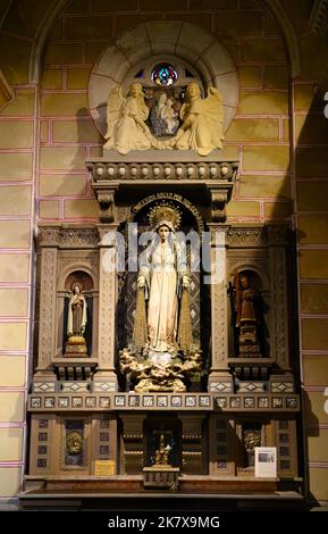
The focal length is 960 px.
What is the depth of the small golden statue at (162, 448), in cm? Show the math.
Edges: (163, 434), (160, 466)
True size ≈ 28.7 cm
Apparent size = √((163 − 160)² + (466 − 434)²) = 32 px
Distance = focal length × true size ÷ apparent size = 960 × 28.7 ÷ 32 = 861.0 cm
